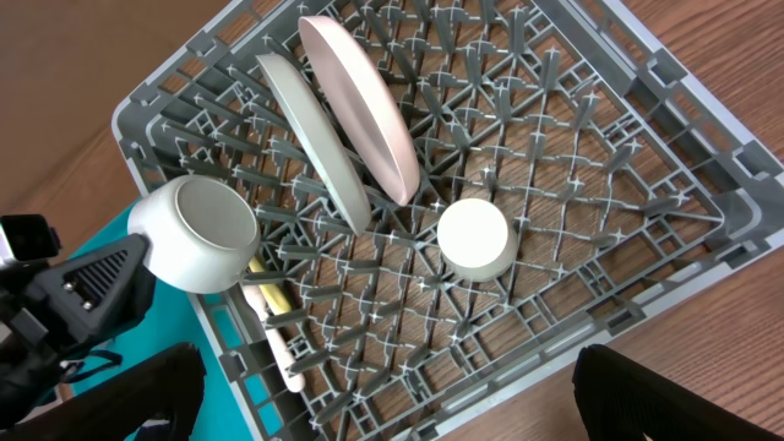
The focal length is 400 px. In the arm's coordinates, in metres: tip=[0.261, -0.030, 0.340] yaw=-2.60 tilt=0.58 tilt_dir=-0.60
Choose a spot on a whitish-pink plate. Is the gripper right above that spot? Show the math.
Whitish-pink plate: pixel (355, 90)
Where the gripper would land: (475, 281)
Gap right in the picture ≈ -0.068 m
Gap up in the picture ≈ 0.141 m
Picture right, in the arm's axes = (cos(yaw), sin(yaw)) = (cos(-2.60), sin(-2.60)) = (-0.857, -0.516)
Picture up, in the arm's axes = (-sin(yaw), cos(yaw)) = (0.516, -0.857)
Move = gap right · picture right + gap up · picture up = -0.068 · (-0.857, -0.516) + 0.141 · (0.516, -0.857) = (0.131, -0.086) m
New position = tip + move = (0.261, -0.030) + (0.131, -0.086) = (0.392, -0.116) m
Distance to move = √(0.131² + (-0.086)²) = 0.157 m
Lined up (within 0.02 m)? 0.157 ≥ 0.02, so no
